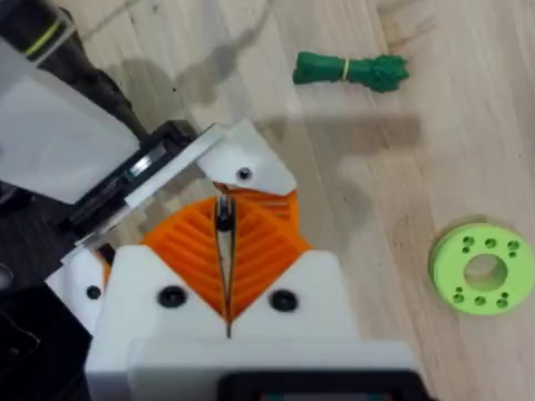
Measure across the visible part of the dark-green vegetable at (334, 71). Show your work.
Actual size: about 10.1 cm
Edges: (293, 70), (408, 74)
Apparent size = sqrt((408 - 293)^2 + (74 - 70)^2) = 115 px
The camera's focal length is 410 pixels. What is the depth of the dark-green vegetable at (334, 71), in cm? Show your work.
Depth = focal length * actual size / apparent size = 410 * 10.1 / 115 = 36.0 cm
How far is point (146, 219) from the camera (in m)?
0.454
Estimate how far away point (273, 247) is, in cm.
15.1
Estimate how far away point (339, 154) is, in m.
0.407
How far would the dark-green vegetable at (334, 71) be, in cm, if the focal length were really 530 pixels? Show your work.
Depth = focal length * actual size / apparent size = 530 * 10.1 / 115 = 46.5 cm
